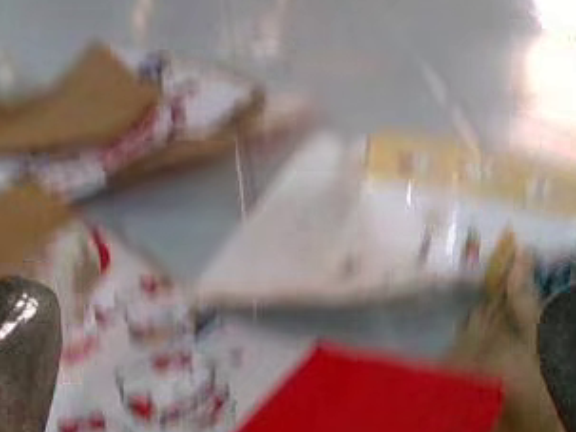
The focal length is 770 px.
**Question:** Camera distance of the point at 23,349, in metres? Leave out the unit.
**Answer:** 0.085

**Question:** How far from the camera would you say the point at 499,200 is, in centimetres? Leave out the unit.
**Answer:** 25.7

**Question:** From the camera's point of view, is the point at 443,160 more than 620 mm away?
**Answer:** no

